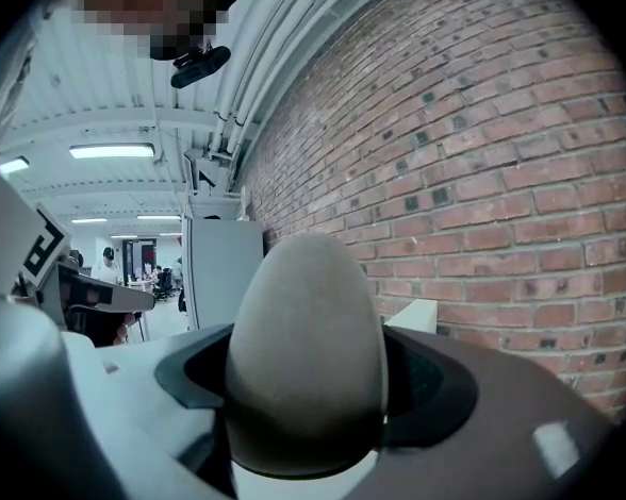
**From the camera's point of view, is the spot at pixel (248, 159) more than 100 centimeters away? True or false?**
True.

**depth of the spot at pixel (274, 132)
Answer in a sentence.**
Looking through the camera, the spot at pixel (274, 132) is about 117.0 centimeters away.

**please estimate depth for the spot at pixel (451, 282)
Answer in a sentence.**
Looking through the camera, the spot at pixel (451, 282) is about 32.9 centimeters away.

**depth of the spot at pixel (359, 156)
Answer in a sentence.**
Relative to the camera, the spot at pixel (359, 156) sits at a depth of 53.5 centimeters.

